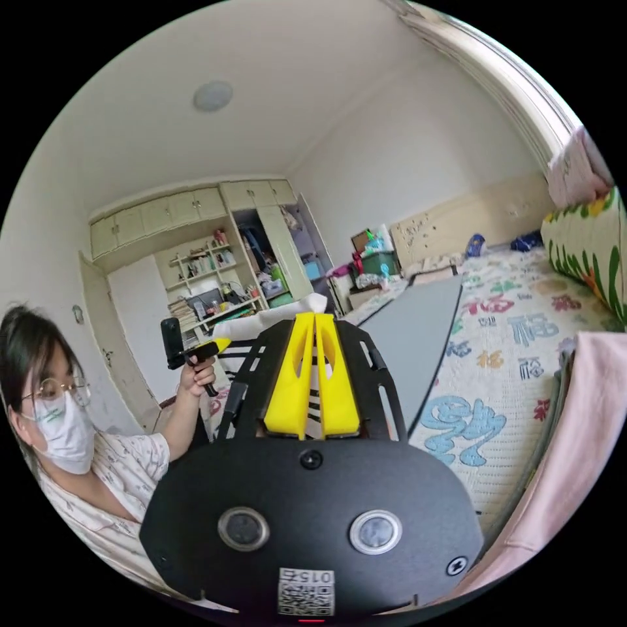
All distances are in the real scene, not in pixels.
Prompt: how far between pixel (179, 228) and pixel (202, 229)
Response: It comes to 0.58 m.

Prompt: How far back from the lens is pixel (451, 217)?
Response: 2.09 m or so.

Prompt: ok so pixel (407, 382) and pixel (409, 177), which one is further away from the camera in this shot
Response: That's pixel (409, 177).

Prompt: Estimate depth: pixel (232, 195).
Response: Estimated at 3.29 m.

Prompt: So how far is pixel (407, 382) from pixel (232, 195)?
Response: Close to 4.47 m.

Prompt: the depth at pixel (179, 228)?
Response: Looks like 2.86 m.

Prompt: I want to know how far pixel (409, 177) is from pixel (423, 305).
Response: They're about 2.70 m apart.

